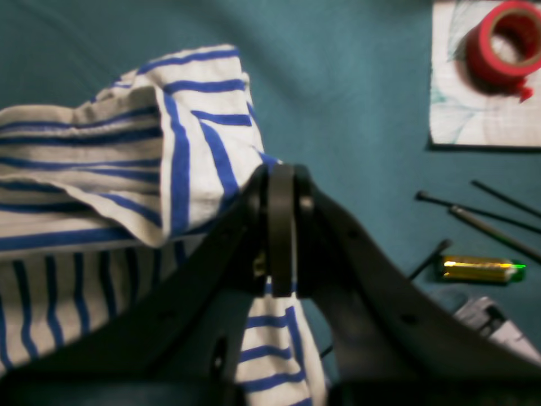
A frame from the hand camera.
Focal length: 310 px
| lens-to-spot at (60, 84) distance (inches) | 8.3 |
| 3D distance between the spot at (87, 288) and the spot at (366, 198) (inches) | 7.3 |
| the spot at (381, 61) depth (inches) | 7.9 |
